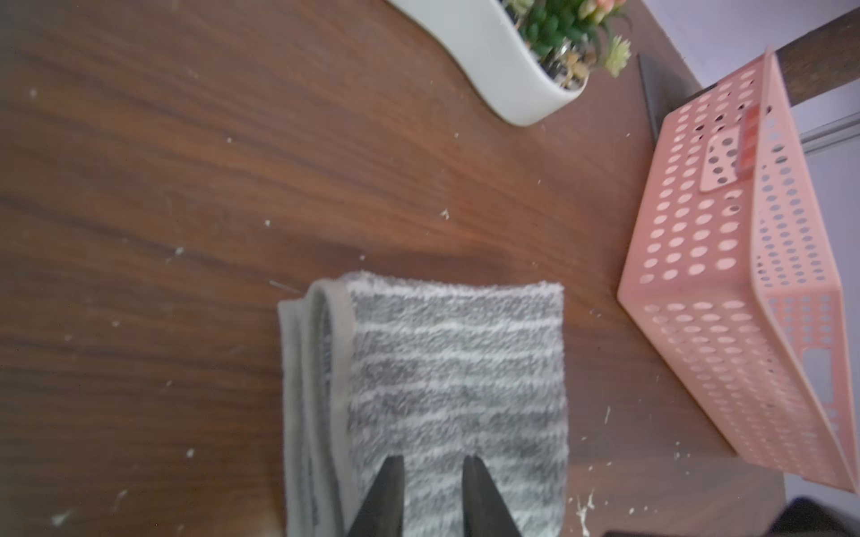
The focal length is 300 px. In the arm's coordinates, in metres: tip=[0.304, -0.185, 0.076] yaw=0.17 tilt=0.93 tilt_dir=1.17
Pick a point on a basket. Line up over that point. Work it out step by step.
Basket: at (730, 291)
Spot straight below the gripper: (385, 445)
Offset right in the image ≈ 0.187 m
Offset up in the image ≈ 0.070 m
Image right, in the arm's axes = (cos(yaw), sin(yaw)) = (cos(0.17), sin(0.17)) = (0.986, 0.169)
Image up, in the arm's axes = (-sin(yaw), cos(yaw)) = (-0.169, 0.986)
Move = offset right · image right + offset up · image up = 0.187 · (0.986, 0.169) + 0.070 · (-0.169, 0.986) = (0.173, 0.101) m
Goal = tip + move = (0.304, -0.185) + (0.173, 0.101) = (0.477, -0.084) m
Length of the move = √(0.173² + 0.101²) = 0.200 m
Already lined up (within 0.02 m)? 0.200 ≥ 0.02, so no
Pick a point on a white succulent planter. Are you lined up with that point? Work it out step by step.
White succulent planter: at (473, 28)
Spot straight below the gripper: (385, 445)
Offset right in the image ≈ 0.026 m
Offset up in the image ≈ 0.188 m
Image right, in the arm's axes = (cos(yaw), sin(yaw)) = (cos(0.17), sin(0.17)) = (0.986, 0.169)
Image up, in the arm's axes = (-sin(yaw), cos(yaw)) = (-0.169, 0.986)
Move = offset right · image right + offset up · image up = 0.026 · (0.986, 0.169) + 0.188 · (-0.169, 0.986) = (-0.006, 0.190) m
Goal = tip + move = (0.304, -0.185) + (-0.006, 0.190) = (0.298, 0.005) m
Length of the move = √((-0.006)² + 0.190²) = 0.190 m
Lined up (within 0.02 m)? 0.190 ≥ 0.02, so no
